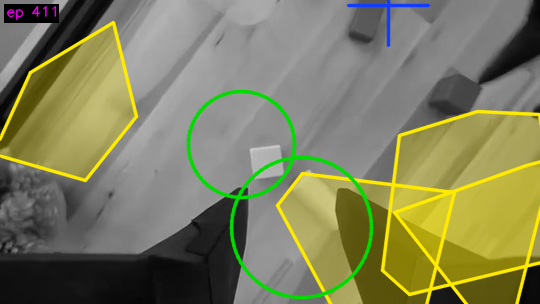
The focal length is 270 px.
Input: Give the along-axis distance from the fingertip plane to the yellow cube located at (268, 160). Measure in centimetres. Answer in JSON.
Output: {"answer_cm": 15.0}
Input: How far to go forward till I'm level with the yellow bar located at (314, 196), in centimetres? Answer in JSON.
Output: {"answer_cm": 14.6}
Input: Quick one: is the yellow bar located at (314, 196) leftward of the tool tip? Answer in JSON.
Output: {"answer": false}
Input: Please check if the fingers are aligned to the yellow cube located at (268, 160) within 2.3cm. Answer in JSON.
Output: {"answer": false}
